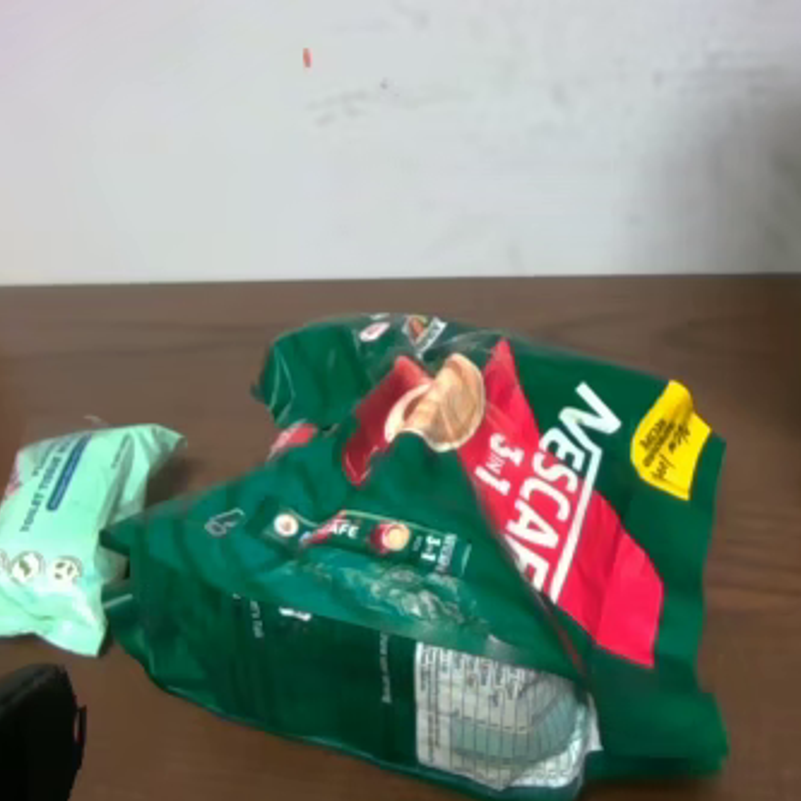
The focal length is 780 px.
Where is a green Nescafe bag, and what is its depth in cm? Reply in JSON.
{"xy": [417, 600], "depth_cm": 23.3}
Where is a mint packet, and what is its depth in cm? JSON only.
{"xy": [27, 590], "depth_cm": 32.6}
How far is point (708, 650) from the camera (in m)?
0.305
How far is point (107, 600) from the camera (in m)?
0.327
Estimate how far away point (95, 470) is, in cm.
35.9
